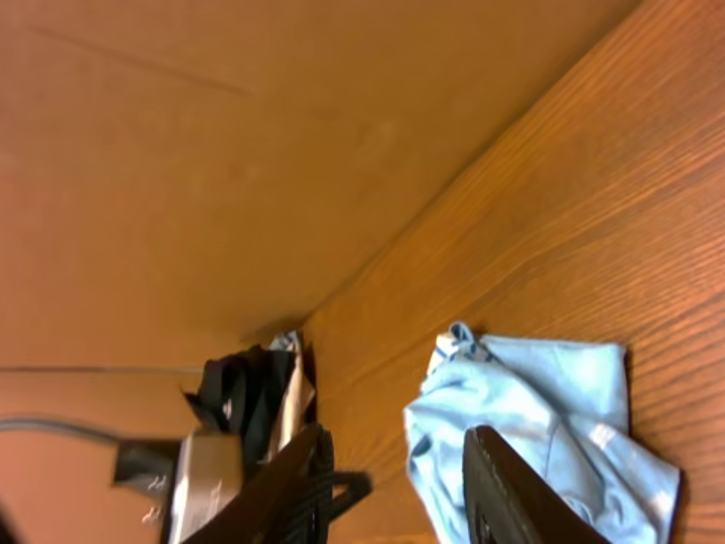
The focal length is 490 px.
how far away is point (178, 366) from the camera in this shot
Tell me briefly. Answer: Approximately 111.2 cm.
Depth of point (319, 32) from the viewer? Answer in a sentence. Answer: I'd estimate 38.9 cm.
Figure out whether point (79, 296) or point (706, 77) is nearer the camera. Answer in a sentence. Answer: The nearer one is point (706, 77).
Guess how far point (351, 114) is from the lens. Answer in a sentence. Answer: The camera is 47.6 cm from point (351, 114).
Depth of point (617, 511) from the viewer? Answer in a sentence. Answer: That's 31.1 cm.
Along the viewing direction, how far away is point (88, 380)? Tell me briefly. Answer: About 108.9 cm.
